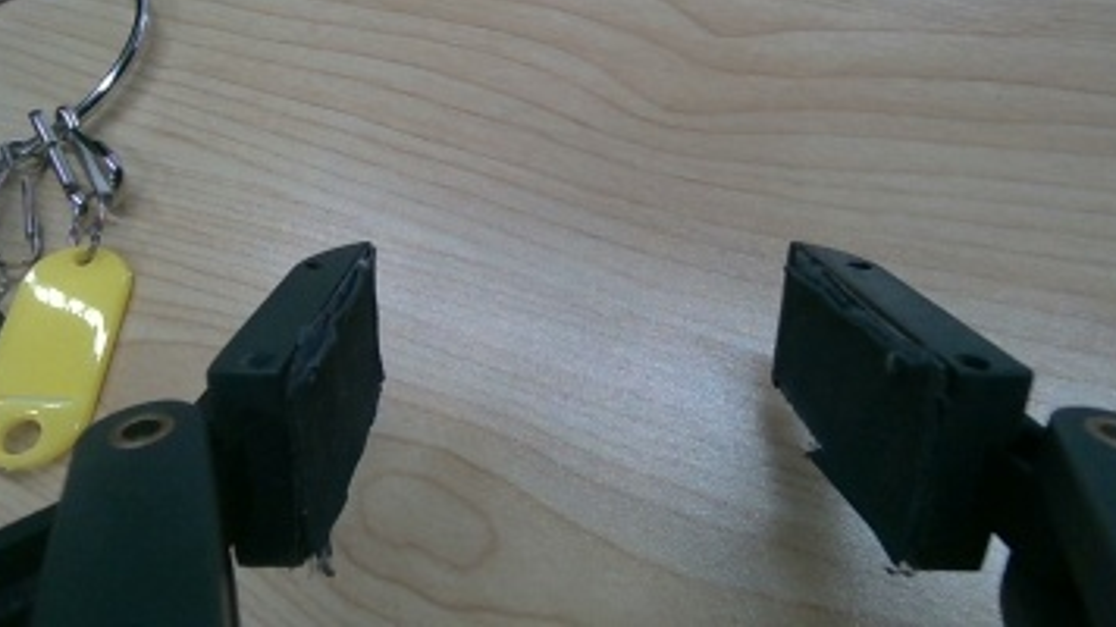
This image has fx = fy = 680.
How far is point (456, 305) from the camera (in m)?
0.13
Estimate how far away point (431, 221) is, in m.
0.14
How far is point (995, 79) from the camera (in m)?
0.14
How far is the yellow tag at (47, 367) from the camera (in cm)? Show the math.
True span ≈ 4.6 cm
Edges: (8, 467), (94, 252)
Span in the image = sqrt((94 - 8)^2 + (467 - 252)^2) = 232 px
Distance from the camera = focal length * true span / span in the image = 680 * 4.6 / 232 = 13.5 cm
